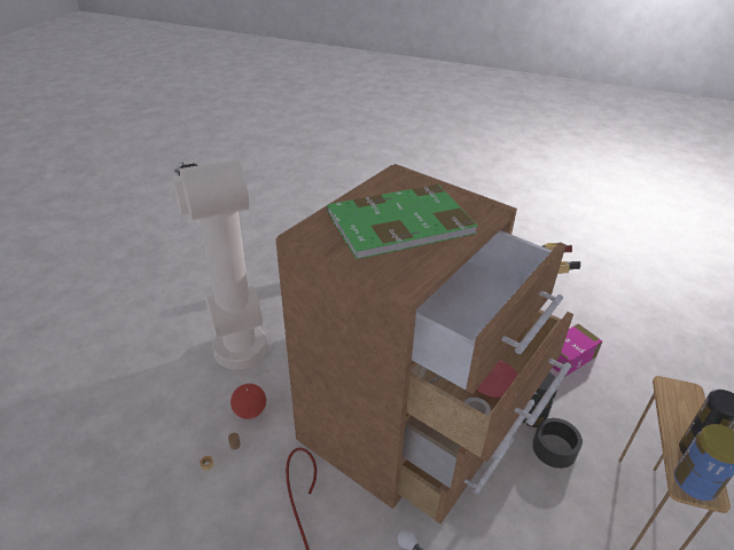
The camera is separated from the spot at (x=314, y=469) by 1.18 m.
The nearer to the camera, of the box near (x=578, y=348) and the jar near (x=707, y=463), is the jar.
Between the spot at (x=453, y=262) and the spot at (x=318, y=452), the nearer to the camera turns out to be the spot at (x=453, y=262).
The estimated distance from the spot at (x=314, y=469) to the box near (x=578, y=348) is 0.71 m.
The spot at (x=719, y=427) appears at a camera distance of 0.85 m.
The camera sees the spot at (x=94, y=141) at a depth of 2.38 m.
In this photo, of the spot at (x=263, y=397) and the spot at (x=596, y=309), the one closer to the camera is the spot at (x=263, y=397).
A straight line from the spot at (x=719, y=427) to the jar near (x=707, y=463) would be 0.06 m long.
